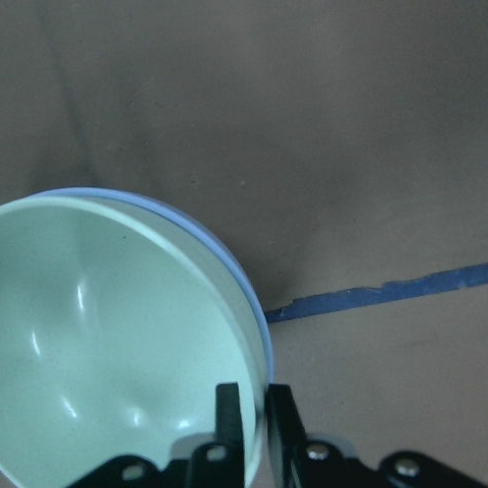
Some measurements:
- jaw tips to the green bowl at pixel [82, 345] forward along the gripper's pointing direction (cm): 6.6
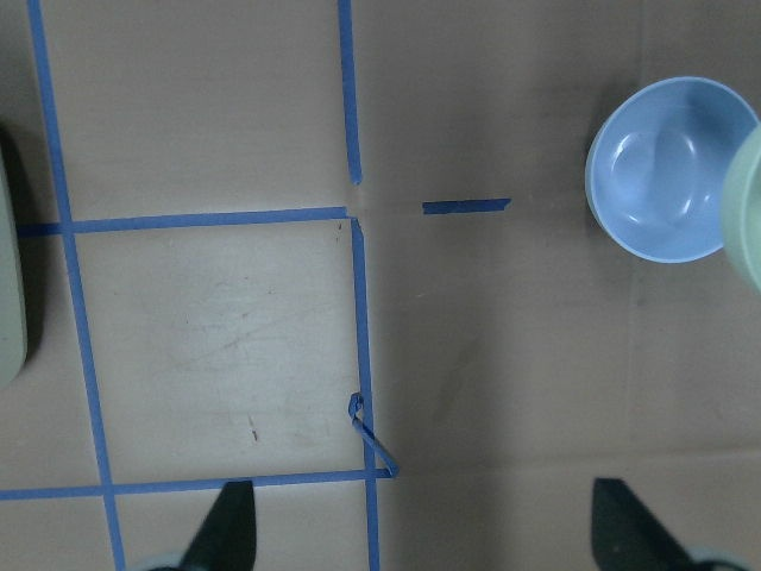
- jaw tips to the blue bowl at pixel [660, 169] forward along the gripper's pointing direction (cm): 30.6
